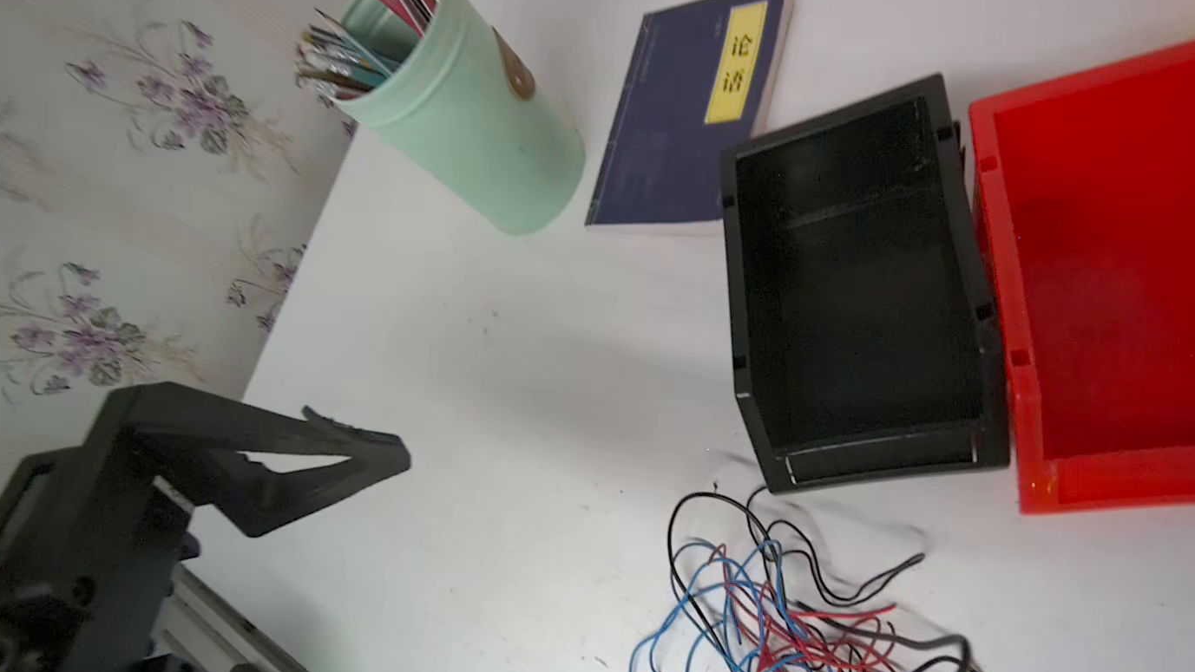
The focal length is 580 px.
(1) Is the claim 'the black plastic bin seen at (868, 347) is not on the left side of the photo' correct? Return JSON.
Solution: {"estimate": "yes"}
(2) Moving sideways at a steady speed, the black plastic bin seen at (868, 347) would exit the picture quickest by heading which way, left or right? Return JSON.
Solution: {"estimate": "right"}
